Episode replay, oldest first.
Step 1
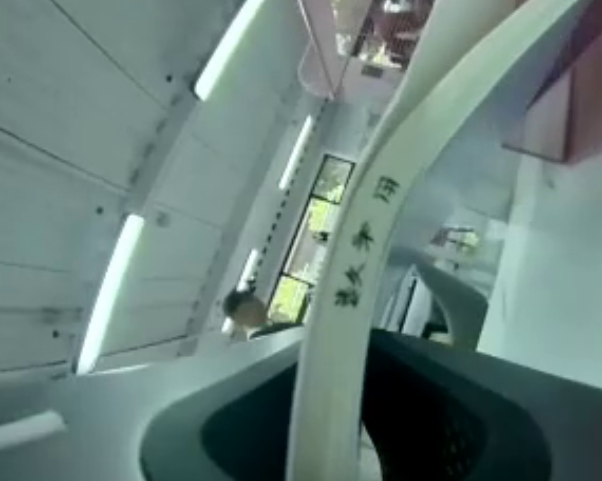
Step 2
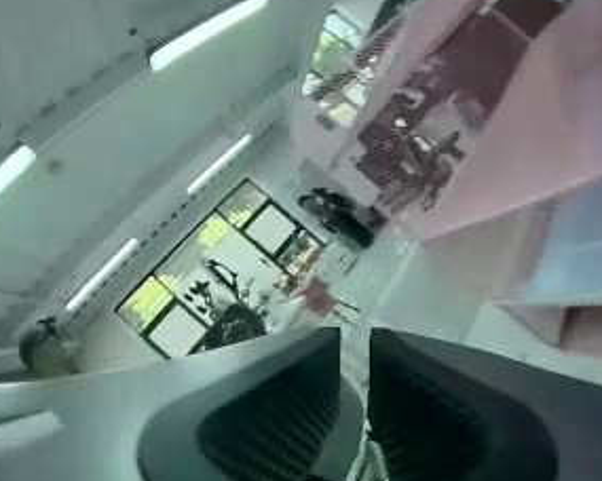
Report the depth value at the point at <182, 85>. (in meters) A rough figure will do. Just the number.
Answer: 3.1
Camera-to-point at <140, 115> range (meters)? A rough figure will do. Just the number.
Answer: 2.9
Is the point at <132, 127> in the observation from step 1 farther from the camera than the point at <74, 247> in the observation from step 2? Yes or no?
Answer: No
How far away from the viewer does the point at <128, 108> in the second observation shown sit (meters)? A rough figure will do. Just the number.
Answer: 2.7
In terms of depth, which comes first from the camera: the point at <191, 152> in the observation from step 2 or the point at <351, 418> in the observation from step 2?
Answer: point at <351, 418> in the observation from step 2
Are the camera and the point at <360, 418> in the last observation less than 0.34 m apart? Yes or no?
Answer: No
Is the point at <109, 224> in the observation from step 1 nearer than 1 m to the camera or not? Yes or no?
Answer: No
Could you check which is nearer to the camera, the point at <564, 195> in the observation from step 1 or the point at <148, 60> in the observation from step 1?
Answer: point at <564, 195> in the observation from step 1
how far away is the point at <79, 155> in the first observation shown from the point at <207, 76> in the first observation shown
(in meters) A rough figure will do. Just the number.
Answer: 1.1
